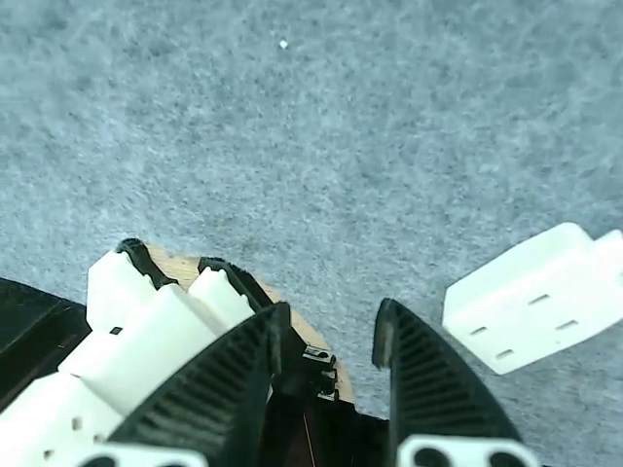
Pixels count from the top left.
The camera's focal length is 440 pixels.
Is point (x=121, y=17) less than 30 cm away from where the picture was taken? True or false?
True

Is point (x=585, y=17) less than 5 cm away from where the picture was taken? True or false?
False

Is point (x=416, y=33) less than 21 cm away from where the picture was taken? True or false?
True

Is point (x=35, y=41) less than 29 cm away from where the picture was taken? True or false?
True

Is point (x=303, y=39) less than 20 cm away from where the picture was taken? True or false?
True

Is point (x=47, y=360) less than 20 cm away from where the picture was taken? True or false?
False

